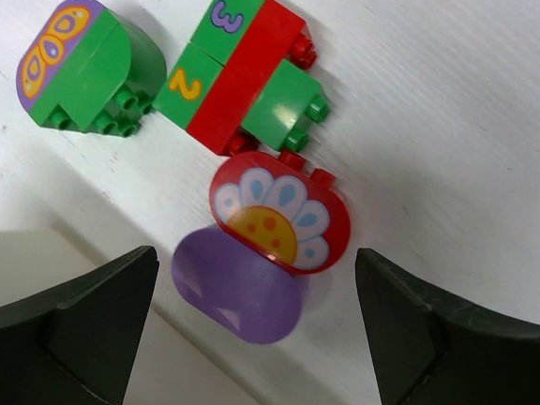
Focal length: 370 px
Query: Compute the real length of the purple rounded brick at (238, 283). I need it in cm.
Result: 6.3 cm
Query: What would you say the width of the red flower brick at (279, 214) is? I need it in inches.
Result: 1.5 in
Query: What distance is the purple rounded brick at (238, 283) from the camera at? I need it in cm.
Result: 16.1 cm
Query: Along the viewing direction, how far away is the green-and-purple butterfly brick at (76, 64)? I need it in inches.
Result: 6.6 in
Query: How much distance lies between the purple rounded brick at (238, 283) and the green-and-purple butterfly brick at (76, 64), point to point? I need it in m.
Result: 0.125 m
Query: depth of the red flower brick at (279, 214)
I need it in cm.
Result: 15.4 cm
